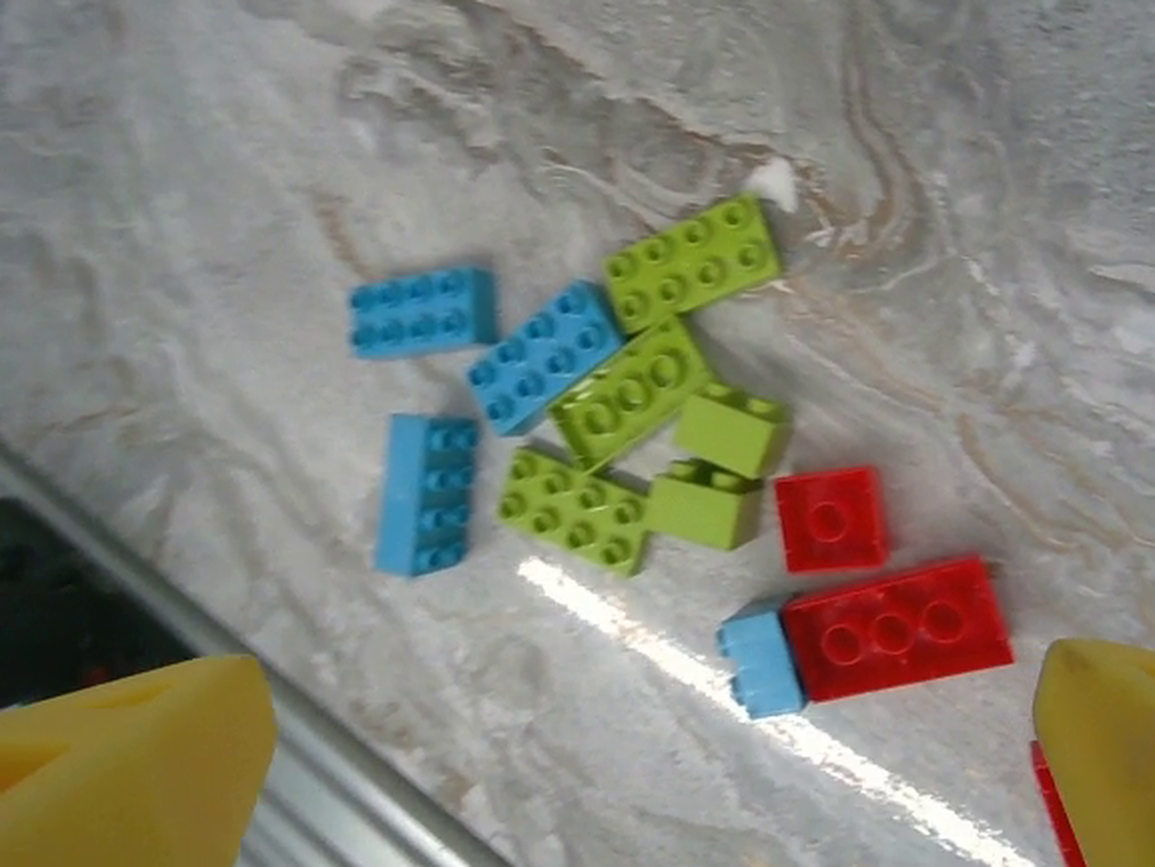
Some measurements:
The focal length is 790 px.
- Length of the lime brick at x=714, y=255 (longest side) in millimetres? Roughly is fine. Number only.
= 64
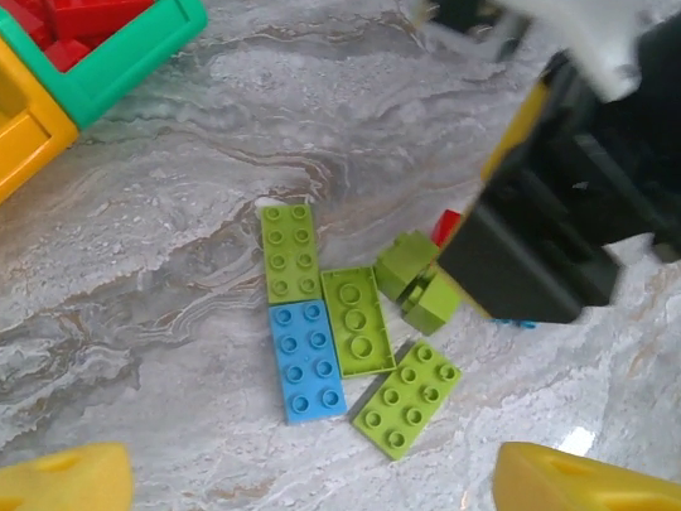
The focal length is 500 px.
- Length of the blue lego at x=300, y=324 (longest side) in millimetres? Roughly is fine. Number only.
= 63
